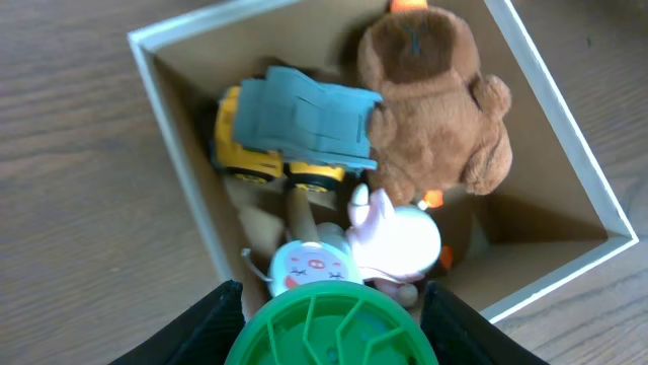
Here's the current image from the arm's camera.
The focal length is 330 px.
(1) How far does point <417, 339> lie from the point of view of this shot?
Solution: 7.3 centimeters
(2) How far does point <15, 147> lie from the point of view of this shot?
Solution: 23.1 centimeters
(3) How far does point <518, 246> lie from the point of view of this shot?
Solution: 22.7 centimeters
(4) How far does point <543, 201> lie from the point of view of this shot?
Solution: 20.0 centimeters
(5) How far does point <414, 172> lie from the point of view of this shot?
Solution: 18.9 centimeters
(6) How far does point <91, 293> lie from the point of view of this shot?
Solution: 22.2 centimeters
